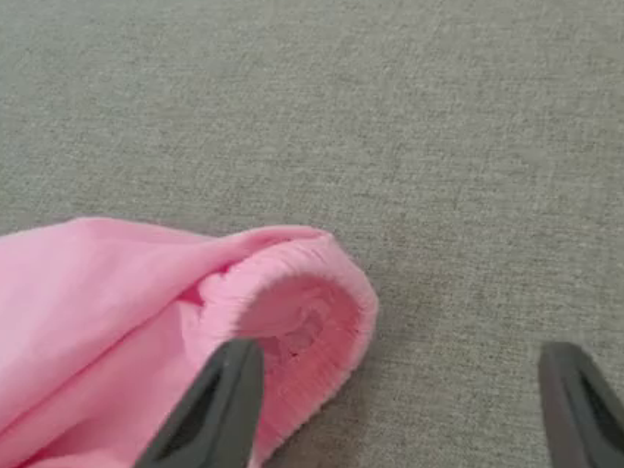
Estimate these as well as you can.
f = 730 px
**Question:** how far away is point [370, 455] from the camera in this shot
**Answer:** About 18.5cm.

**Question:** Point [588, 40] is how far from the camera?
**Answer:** Depth: 26.5cm.

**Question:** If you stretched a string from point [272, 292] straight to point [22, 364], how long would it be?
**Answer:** ~6.5cm

